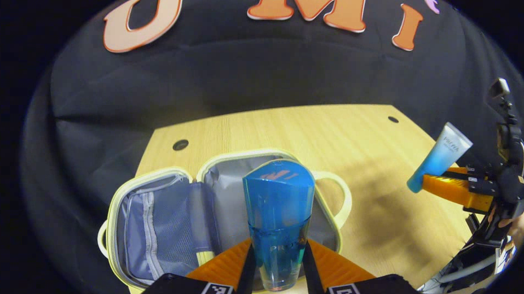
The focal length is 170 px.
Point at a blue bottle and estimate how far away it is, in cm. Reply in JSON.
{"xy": [278, 222], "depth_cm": 9.1}
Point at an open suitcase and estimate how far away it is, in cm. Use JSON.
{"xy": [172, 227], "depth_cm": 27.8}
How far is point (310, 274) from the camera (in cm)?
8.6
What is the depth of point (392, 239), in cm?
31.2
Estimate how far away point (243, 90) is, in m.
0.537
